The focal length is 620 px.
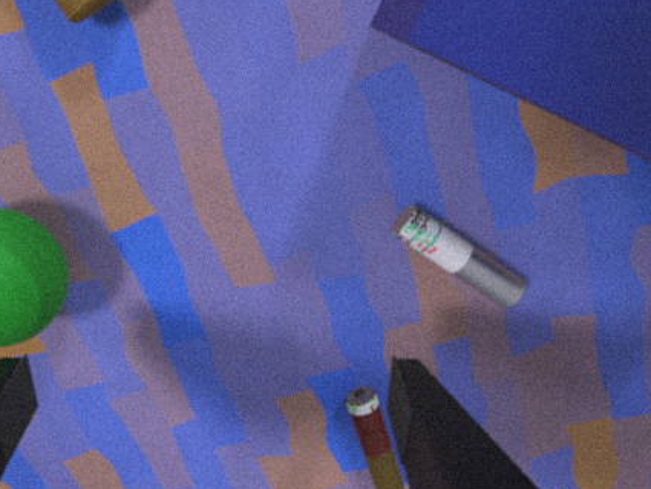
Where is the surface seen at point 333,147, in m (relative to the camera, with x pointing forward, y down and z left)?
(0.182, -0.028, -0.002)

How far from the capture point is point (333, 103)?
0.581 ft

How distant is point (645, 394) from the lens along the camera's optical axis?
0.223 m

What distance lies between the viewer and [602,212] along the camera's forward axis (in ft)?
0.643

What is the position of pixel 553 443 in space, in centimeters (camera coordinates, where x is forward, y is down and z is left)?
(22.8, 7.2, -8.2)

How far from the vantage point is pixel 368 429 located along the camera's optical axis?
0.207 meters

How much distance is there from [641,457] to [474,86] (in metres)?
0.152

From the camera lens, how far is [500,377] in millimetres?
216

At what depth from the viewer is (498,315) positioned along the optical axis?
207 mm

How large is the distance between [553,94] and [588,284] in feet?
0.310

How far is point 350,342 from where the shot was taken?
20.6cm

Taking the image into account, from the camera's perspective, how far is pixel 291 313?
0.201 metres
